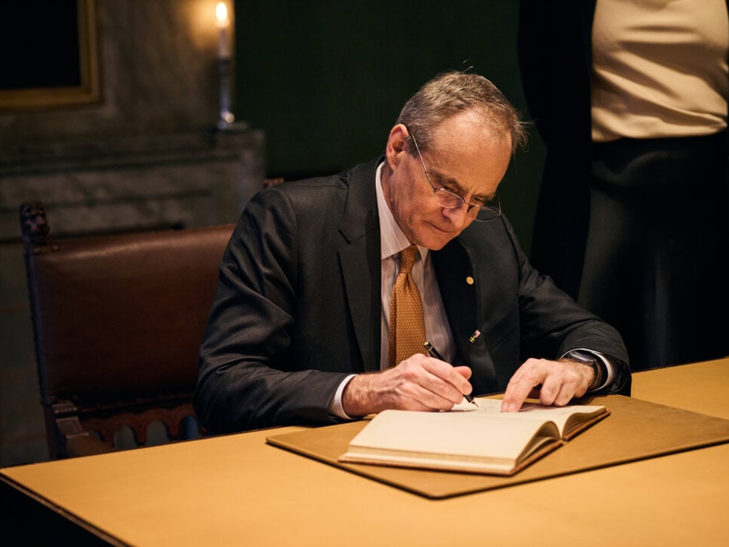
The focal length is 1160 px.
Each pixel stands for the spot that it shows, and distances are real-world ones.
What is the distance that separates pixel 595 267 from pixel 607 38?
0.57m

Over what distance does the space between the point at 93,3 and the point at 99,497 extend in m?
3.12

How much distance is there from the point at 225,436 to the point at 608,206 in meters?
1.47

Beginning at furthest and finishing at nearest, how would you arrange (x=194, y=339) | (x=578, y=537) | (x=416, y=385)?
(x=194, y=339) → (x=416, y=385) → (x=578, y=537)

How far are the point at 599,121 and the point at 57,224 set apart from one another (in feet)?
7.28

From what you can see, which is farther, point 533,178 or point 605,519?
point 533,178

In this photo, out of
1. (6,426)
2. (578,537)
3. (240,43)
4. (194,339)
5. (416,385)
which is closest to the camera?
(578,537)

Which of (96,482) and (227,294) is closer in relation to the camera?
(96,482)

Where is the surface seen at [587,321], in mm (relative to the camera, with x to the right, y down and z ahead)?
(472, 102, 2454)

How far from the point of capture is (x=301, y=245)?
229 centimetres

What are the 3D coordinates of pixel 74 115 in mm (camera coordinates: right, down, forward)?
(-1084, -589, 4327)

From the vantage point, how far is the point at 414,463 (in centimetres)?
160

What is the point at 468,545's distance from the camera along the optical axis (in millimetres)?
1347

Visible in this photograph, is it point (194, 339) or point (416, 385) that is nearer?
point (416, 385)

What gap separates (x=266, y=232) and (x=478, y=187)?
419mm

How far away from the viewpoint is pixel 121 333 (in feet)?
8.08

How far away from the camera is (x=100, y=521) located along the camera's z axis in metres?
1.45

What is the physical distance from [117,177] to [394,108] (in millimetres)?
1493

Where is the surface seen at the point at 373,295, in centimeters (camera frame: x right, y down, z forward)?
(2, 4, 231)

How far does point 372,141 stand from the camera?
17.6ft

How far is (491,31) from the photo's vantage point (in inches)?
203

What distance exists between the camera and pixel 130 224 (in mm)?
4457

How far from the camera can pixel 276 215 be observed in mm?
2292
